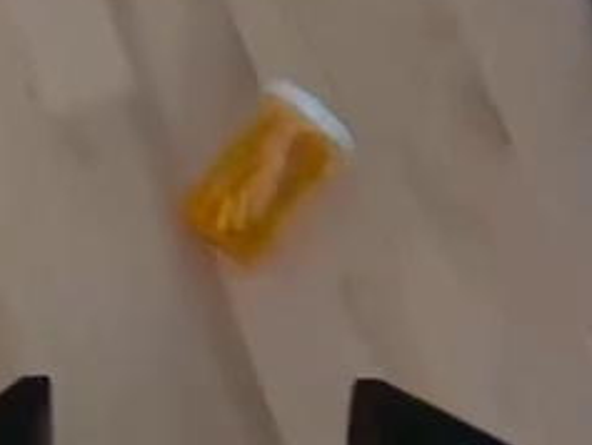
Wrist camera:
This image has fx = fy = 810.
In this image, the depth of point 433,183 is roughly 374 mm.
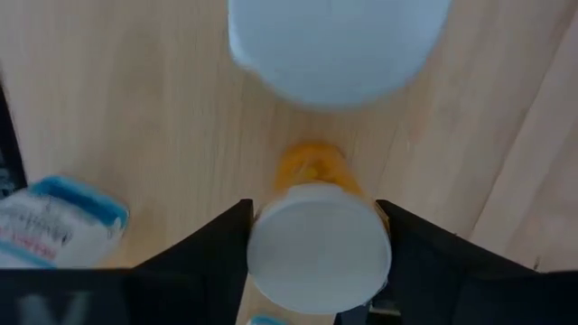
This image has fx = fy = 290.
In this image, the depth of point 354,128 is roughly 143 mm.
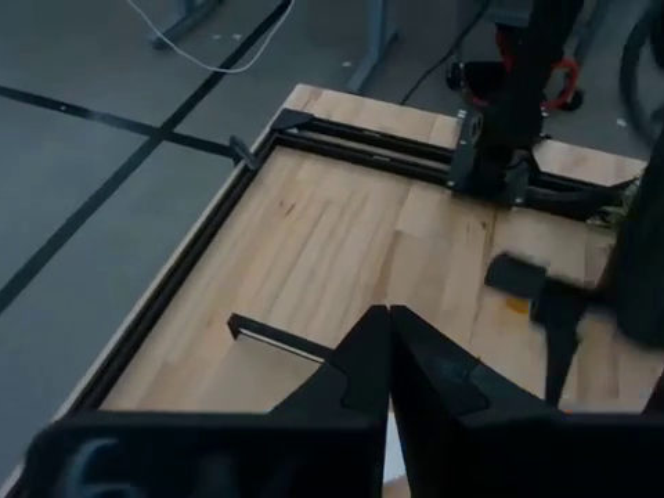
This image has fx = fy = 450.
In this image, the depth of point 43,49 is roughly 2539 mm.
